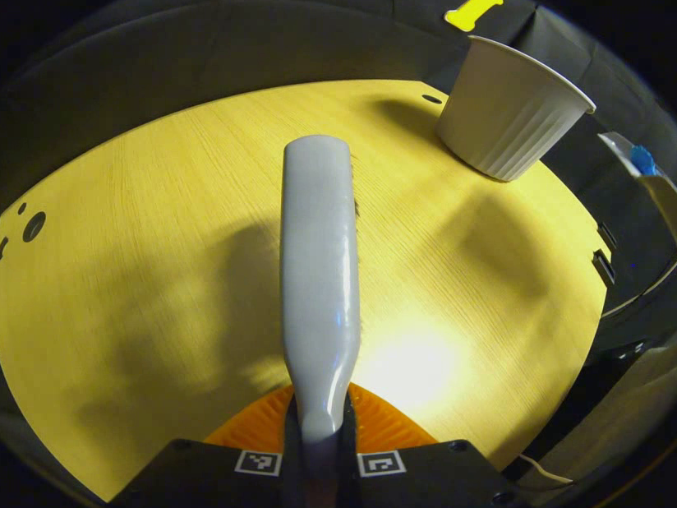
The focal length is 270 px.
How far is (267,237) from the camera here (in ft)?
0.658

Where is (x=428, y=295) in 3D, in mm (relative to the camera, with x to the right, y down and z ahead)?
(74, 37, 203)

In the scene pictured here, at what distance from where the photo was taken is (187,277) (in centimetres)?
17.2

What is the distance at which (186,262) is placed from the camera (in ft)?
0.583

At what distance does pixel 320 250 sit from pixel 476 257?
0.607 ft

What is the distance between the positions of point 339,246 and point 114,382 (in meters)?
0.202

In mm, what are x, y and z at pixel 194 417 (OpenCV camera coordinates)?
(-96, 125, 125)

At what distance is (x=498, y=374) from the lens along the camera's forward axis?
0.179 meters

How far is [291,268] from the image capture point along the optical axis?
117mm

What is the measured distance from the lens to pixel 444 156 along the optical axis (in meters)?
0.309

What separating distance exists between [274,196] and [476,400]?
0.877ft

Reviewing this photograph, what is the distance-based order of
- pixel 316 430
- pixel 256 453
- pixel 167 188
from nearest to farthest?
1. pixel 256 453
2. pixel 316 430
3. pixel 167 188

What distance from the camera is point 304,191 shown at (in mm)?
124

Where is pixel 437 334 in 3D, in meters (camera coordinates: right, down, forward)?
(0.079, 0.071, 0.187)

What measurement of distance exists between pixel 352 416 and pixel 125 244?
228 millimetres

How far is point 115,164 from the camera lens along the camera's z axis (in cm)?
20.7

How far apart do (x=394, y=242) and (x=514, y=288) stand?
0.144 m

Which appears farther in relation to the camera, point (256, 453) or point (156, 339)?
point (156, 339)

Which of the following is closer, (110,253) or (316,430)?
(316,430)

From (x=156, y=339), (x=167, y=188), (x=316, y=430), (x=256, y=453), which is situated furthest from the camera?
(x=167, y=188)

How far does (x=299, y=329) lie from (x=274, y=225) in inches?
4.81

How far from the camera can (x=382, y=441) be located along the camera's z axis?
86 millimetres

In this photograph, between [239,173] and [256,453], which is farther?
[239,173]
